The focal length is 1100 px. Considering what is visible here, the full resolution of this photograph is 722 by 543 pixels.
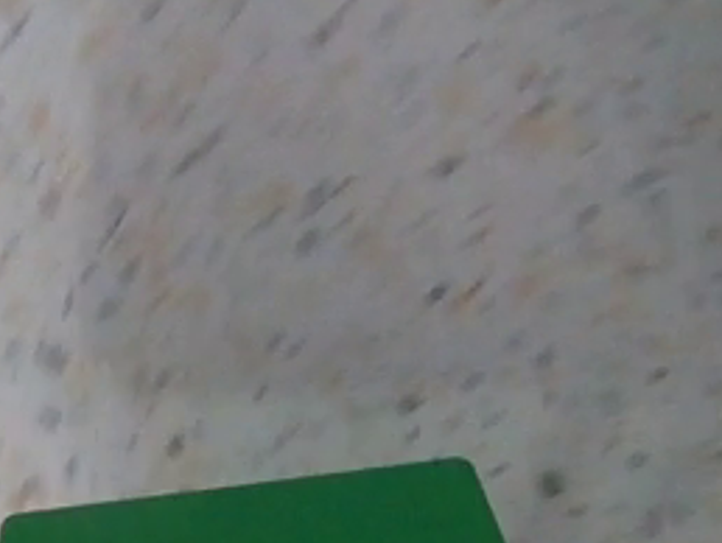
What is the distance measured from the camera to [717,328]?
15.8cm

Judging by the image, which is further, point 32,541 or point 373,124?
point 373,124

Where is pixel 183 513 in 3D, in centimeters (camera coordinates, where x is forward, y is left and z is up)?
(8.4, 1.4, -1.9)

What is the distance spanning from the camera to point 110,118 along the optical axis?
144 millimetres

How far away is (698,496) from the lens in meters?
0.158

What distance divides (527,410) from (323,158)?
45 millimetres

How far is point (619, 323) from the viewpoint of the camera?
0.156 meters

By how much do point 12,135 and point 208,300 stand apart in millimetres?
34

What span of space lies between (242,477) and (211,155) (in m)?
0.044

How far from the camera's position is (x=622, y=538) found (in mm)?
157

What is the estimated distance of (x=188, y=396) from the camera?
0.147m

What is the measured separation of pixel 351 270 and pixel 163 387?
0.030 metres

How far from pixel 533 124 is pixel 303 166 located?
0.032 metres

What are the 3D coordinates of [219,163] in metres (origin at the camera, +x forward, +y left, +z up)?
(0.146, 0.019, 0.014)

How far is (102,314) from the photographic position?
0.474ft

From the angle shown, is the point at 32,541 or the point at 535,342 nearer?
the point at 32,541

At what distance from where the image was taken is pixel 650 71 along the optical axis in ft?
0.507

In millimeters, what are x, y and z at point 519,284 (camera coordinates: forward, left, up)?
(153, -21, -2)

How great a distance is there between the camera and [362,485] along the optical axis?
0.086m
